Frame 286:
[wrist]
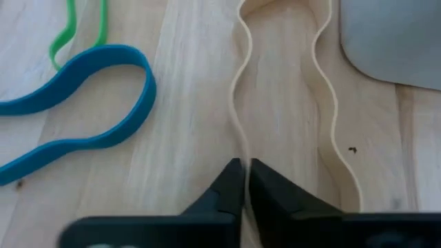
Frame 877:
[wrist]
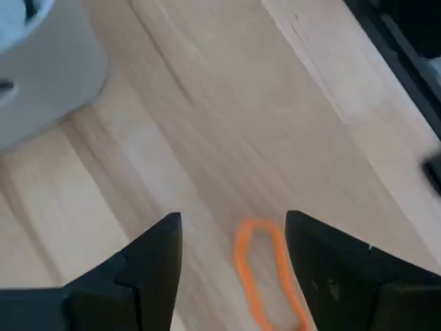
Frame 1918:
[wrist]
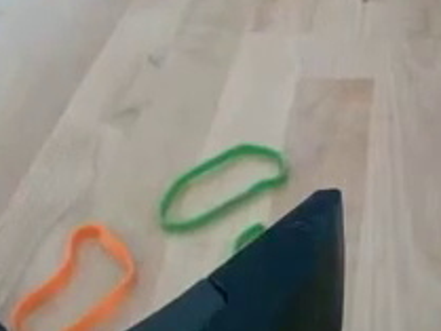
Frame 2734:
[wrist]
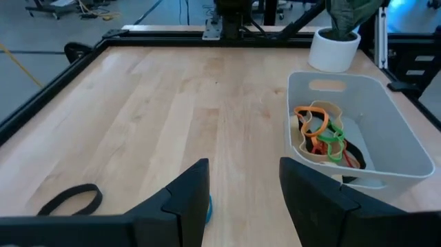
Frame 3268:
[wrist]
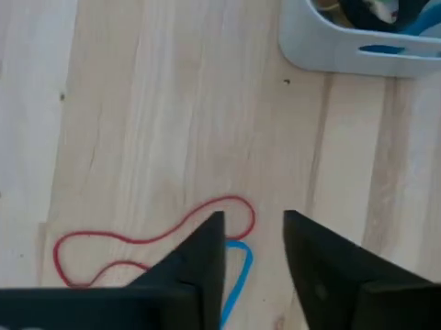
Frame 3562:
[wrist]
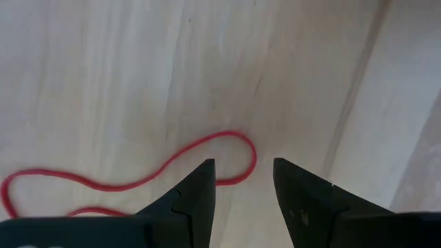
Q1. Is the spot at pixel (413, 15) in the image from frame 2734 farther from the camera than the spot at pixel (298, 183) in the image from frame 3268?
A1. Yep.

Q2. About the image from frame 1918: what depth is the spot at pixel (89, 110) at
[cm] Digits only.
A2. 43.8

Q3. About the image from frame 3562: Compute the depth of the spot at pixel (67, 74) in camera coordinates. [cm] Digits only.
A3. 11.8

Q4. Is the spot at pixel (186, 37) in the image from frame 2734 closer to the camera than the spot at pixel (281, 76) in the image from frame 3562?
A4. Nope.

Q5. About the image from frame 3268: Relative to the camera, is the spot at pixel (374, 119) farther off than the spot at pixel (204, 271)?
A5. Yep.

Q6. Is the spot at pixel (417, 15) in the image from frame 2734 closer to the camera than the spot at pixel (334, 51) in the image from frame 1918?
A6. Nope.

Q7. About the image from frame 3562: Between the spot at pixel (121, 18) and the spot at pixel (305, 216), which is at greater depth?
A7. spot at pixel (121, 18)

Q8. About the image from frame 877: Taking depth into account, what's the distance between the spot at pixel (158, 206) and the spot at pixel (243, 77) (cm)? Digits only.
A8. 8.8

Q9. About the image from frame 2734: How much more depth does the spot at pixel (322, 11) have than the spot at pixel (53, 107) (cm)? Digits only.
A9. 16.9

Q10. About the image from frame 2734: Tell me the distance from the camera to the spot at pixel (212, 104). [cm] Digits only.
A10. 42.8

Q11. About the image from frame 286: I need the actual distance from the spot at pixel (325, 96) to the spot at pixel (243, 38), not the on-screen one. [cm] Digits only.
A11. 5.2

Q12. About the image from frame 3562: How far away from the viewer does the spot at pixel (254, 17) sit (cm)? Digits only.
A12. 11.3

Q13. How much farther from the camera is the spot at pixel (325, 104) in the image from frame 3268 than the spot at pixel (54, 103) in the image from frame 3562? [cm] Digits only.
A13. 9.9

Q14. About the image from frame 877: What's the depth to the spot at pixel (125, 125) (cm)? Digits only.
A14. 16.7

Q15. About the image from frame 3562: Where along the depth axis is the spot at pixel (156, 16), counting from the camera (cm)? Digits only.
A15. 11.2

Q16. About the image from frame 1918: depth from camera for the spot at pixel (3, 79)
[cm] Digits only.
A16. 47.7

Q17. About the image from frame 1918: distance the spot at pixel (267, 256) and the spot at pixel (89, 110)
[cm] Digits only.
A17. 36.7

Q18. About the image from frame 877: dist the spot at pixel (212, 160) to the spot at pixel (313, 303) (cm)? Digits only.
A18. 9.7

